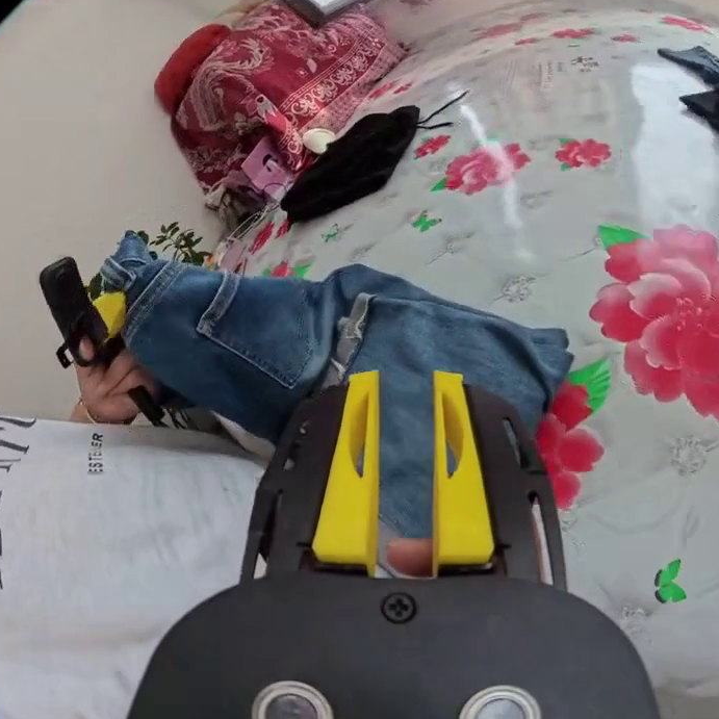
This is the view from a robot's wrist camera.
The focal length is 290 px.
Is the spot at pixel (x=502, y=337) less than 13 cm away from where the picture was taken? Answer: No.
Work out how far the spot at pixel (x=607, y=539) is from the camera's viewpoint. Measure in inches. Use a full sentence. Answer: From where the picture was taken, the spot at pixel (x=607, y=539) is about 6.6 in away.
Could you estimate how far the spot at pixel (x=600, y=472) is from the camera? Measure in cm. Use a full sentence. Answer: Measured from the camera, the spot at pixel (x=600, y=472) is 19.8 cm away.
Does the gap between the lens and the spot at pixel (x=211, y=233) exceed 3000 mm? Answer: No.
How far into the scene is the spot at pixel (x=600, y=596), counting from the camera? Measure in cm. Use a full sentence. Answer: Looking through the camera, the spot at pixel (x=600, y=596) is about 14.7 cm away.
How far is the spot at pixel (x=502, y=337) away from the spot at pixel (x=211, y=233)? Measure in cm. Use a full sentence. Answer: A string stretched from the spot at pixel (x=502, y=337) to the spot at pixel (x=211, y=233) would measure 168.9 cm.
